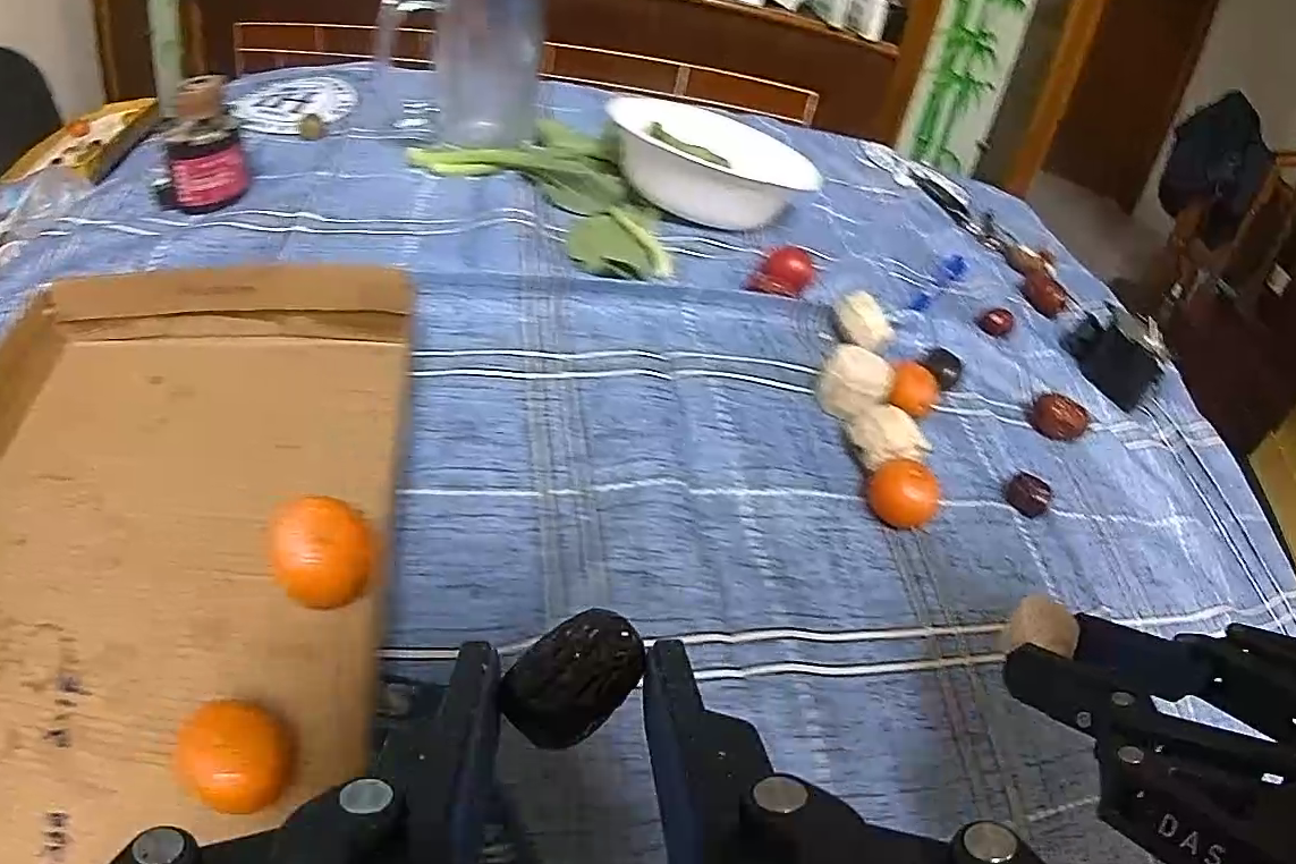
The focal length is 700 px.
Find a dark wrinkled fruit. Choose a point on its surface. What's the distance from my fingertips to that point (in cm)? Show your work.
Where the fingertips would meet: at (571, 659), depth ≈ 13.1 cm
Dark wrinkled fruit: at (574, 692), depth ≈ 11.4 cm
Forward = object depth - fingertip depth = 11.4 - 13.1 = -1.7 cm
Right of the fingertips ≈ 0.0 cm
Down from the fingertips ≈ 0.1 cm
Straight-line distance = √(forward² + right² + down²) = √((-1.7)² + 0.0² + 0.1²) = 1.7 cm
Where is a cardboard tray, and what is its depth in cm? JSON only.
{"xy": [124, 352], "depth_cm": 29.8}
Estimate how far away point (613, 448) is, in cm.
29.6
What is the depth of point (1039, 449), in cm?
34.7
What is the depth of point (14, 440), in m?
0.25
